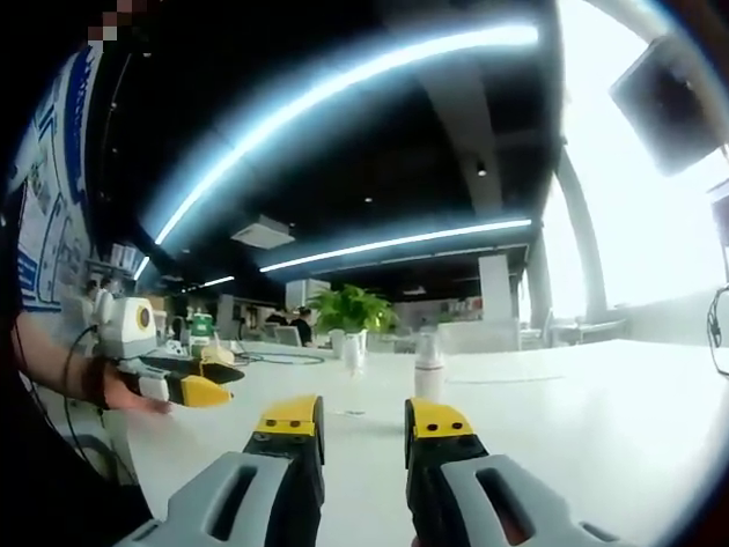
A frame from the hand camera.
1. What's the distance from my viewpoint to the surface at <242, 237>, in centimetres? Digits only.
415
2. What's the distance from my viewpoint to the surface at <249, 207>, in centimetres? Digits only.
348
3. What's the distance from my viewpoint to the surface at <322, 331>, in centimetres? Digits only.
97
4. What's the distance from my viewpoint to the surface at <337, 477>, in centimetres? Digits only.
15
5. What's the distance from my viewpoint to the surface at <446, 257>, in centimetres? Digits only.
504
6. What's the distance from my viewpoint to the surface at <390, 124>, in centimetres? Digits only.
220
